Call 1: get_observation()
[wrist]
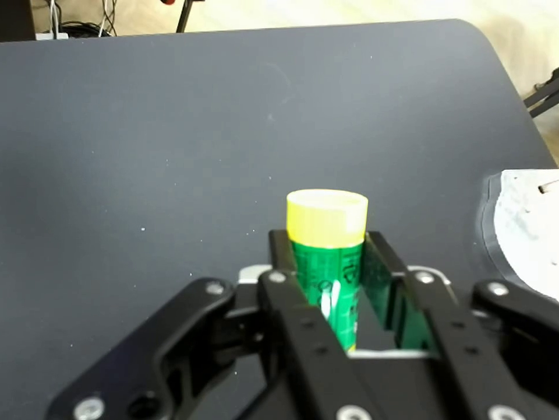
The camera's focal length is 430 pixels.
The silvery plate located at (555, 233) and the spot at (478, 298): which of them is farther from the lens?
The silvery plate located at (555, 233)

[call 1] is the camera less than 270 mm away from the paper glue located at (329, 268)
Yes

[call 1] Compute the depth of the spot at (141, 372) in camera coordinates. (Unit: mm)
86 mm

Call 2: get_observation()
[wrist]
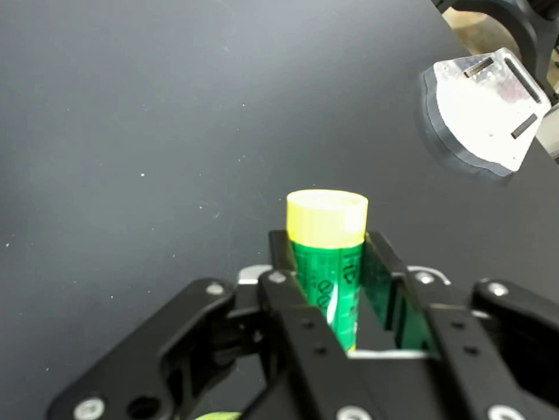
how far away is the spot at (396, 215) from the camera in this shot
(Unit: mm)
505 mm

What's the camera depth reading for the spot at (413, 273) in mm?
133 mm

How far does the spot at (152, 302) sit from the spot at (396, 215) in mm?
297 mm

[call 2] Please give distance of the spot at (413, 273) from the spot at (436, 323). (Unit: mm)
34 mm

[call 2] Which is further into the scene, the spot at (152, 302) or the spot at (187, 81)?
The spot at (187, 81)

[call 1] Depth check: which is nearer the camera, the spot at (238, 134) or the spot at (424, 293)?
The spot at (424, 293)

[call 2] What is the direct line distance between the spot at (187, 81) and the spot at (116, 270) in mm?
209 mm

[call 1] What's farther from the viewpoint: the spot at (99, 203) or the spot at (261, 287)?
The spot at (99, 203)

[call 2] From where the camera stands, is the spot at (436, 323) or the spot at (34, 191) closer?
The spot at (436, 323)

